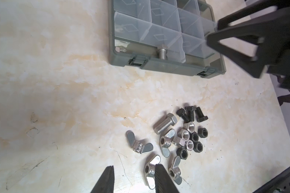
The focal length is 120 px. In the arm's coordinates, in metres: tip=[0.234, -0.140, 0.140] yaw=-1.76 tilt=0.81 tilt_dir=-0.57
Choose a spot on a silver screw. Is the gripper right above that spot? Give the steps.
Silver screw: pixel (164, 124)
Where the gripper would land: (103, 155)
Error right in the picture ~ 0.119 m
Error up in the picture ~ 0.051 m
Picture right, in the arm's axes = (cos(yaw), sin(yaw)) = (cos(-1.76), sin(-1.76)) = (-0.188, -0.982)
Picture up, in the arm's axes = (-sin(yaw), cos(yaw)) = (0.982, -0.188)
Move = error right * picture right + error up * picture up = 0.119 * (-0.188, -0.982) + 0.051 * (0.982, -0.188) = (0.028, -0.126) m
Goal = tip + move = (0.234, -0.140) + (0.028, -0.126) = (0.262, -0.266) m
Distance to move = sqrt(0.028**2 + (-0.126)**2) = 0.129 m
Lined up (within 0.02 m)? 0.129 >= 0.02, so no
